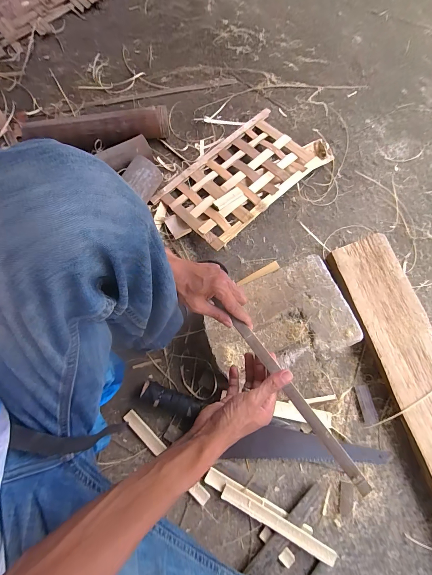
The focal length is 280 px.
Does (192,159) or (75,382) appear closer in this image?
(75,382)

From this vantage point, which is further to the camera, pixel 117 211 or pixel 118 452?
pixel 118 452

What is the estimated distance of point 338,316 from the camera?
553 millimetres

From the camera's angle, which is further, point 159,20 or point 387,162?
point 159,20

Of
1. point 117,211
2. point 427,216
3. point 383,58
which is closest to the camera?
point 117,211

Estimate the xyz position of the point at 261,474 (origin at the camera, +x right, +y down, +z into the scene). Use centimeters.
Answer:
(9.2, 37.8, 56.8)

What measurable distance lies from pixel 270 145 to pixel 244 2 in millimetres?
502

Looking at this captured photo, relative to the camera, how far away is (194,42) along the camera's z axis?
82.7 centimetres

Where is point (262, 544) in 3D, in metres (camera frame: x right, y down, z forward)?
(0.089, 0.494, 0.539)

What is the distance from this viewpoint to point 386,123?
76.2cm

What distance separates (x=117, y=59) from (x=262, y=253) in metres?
0.691

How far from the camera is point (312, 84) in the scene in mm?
789

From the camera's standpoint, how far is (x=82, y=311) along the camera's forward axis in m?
0.214

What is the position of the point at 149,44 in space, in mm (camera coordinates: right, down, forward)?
(-195, -715, 826)

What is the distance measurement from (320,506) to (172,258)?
1.840ft

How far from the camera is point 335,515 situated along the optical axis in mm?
555

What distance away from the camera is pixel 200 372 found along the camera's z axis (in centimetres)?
61.1

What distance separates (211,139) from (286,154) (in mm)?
204

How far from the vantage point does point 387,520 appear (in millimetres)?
550

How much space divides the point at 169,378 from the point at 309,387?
0.306 m

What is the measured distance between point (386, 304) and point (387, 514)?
414mm

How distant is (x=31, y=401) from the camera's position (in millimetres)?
300

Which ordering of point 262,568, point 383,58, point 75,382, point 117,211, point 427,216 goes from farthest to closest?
point 383,58 > point 427,216 > point 262,568 > point 75,382 > point 117,211
